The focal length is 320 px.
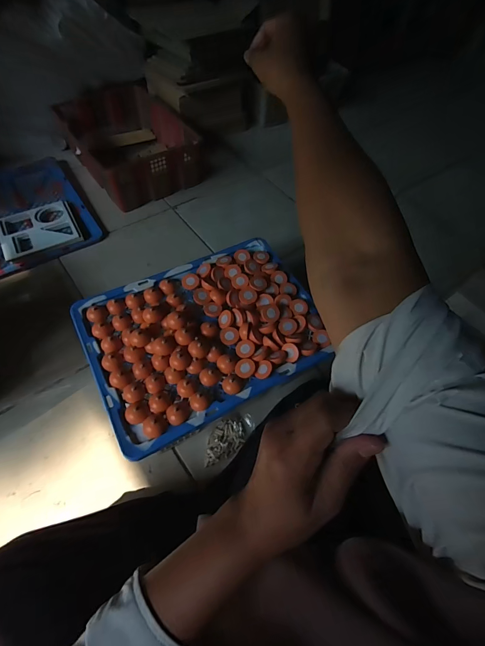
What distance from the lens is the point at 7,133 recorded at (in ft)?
3.715

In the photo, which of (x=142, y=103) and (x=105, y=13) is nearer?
(x=105, y=13)

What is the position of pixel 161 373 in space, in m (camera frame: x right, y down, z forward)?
(-0.158, 0.097, 0.614)

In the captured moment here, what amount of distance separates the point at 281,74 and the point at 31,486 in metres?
0.820

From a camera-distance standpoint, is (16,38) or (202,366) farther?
(16,38)

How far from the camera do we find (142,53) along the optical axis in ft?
4.029

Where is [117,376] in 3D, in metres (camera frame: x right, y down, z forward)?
(-0.232, 0.099, 0.588)

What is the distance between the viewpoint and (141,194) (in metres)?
1.064

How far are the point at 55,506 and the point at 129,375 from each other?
31.2cm

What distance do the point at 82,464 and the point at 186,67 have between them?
1286mm

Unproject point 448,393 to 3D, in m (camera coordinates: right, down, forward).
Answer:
(0.109, 0.038, 0.168)

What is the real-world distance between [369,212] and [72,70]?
143.4 centimetres

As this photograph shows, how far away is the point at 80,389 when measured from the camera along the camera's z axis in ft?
2.434

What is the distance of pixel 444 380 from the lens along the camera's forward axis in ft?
0.569

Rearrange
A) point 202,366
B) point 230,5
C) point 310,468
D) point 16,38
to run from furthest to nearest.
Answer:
point 230,5 > point 16,38 > point 202,366 > point 310,468

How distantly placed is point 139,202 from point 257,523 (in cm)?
107.5

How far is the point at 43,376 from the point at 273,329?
58.3 centimetres

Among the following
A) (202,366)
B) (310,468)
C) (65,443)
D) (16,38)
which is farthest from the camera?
(16,38)

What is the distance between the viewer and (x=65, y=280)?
3.069ft

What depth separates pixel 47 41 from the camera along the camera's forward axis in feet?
3.540

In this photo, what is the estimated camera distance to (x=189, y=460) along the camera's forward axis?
751 millimetres

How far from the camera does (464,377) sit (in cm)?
17.1
